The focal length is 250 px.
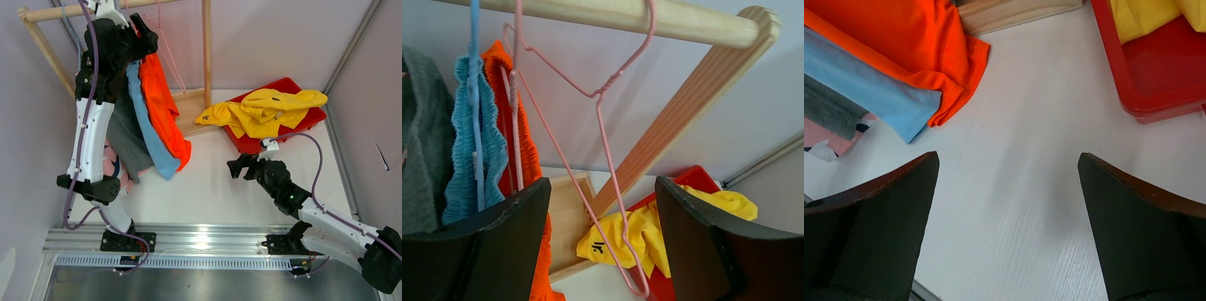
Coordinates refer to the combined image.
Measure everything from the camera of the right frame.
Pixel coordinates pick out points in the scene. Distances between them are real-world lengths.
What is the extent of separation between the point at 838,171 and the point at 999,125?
0.37 metres

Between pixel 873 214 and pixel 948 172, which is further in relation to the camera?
pixel 948 172

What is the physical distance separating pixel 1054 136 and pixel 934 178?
0.20 m

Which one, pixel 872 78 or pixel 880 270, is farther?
pixel 872 78

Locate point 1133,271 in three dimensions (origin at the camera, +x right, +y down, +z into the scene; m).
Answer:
(0.047, 0.044, 0.090)

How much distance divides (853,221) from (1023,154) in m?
0.26

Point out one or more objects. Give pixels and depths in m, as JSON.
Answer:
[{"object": "bare table", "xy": [1008, 157], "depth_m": 0.330}]

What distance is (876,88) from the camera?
343 mm

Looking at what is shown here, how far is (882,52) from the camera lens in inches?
13.61

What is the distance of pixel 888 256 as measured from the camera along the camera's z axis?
95mm

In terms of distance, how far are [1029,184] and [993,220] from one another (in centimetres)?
6.5

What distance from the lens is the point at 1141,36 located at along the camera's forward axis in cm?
29.3

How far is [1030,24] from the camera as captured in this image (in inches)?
15.00

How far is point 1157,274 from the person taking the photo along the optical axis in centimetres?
7.6

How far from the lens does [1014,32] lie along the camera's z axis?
0.39 meters

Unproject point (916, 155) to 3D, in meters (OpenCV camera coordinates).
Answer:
(-0.153, 0.005, 0.408)

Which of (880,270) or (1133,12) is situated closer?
(880,270)

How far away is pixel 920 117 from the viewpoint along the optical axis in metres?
0.39
